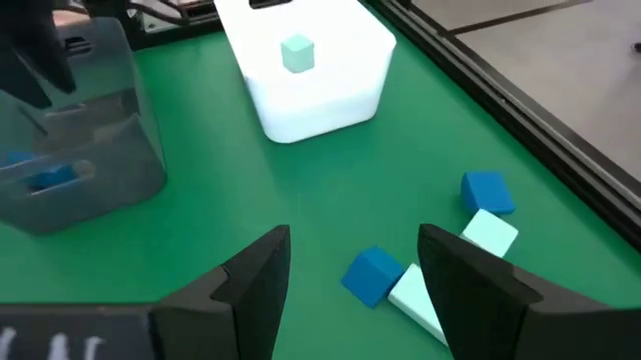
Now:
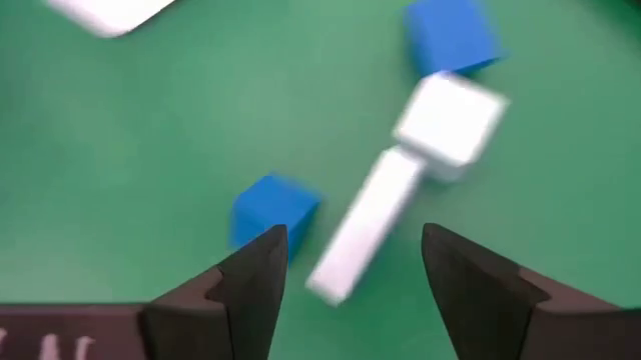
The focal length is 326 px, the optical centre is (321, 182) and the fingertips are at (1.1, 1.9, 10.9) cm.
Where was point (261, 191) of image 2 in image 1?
[372, 252]
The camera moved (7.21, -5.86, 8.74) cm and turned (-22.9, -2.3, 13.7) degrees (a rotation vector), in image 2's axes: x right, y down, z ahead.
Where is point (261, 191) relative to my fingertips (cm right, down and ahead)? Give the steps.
In image 1: (372, 252)
Lens distortion: small
Corrected for the turn = (372, 252) rotated by (22.9, 2.3, -13.7) degrees = (385, 105)
Shift in x = 385 - 261 = 124 px
Pixels from centre = 385 - 321 = 64 px
Depth = (focal length × move right - pixels from centre × move ahead) / shift = (326 × 7.21 - 64 × 8.74) / 124 = (2350.46 - 559.36) / 124 = 1791.1 / 124 = 14.4 cm
Right of the camera = (x - centre x) × depth / focal length = (261 - 321) × 14.4 / 326 = -2.7 cm
Down from the camera = (y - centre y) × depth / focal length = (191 - 182) × 14.4 / 326 = 0.4 cm
From the fingertips = (right, down, depth) - fingertips = (-2.7, 0.4, 14.4) - (1.1, 1.9, 10.9) = (-3.8, -1.5, 3.5) cm
If I closed now, would that point be between the fingertips? no
